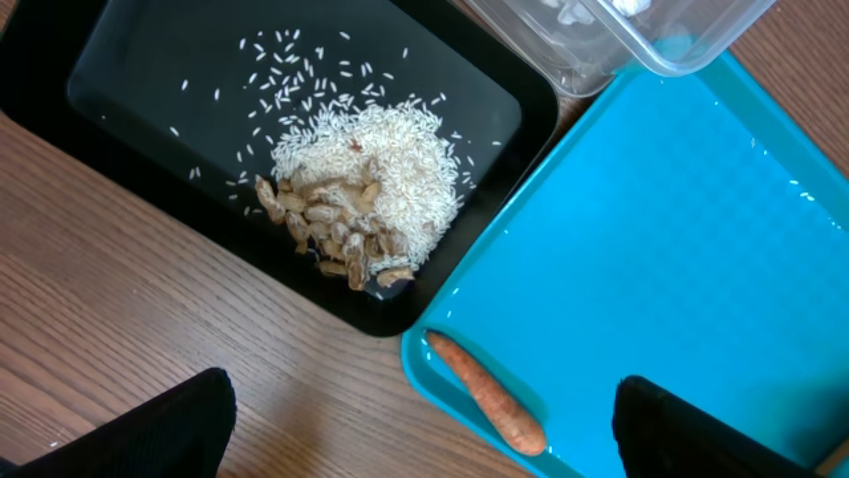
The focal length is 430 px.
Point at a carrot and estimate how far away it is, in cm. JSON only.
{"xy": [518, 425], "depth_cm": 30.6}
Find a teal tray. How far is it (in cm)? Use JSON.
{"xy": [655, 266], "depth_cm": 31.4}
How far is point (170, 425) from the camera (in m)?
0.072
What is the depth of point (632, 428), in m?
0.088
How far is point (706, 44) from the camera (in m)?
0.186
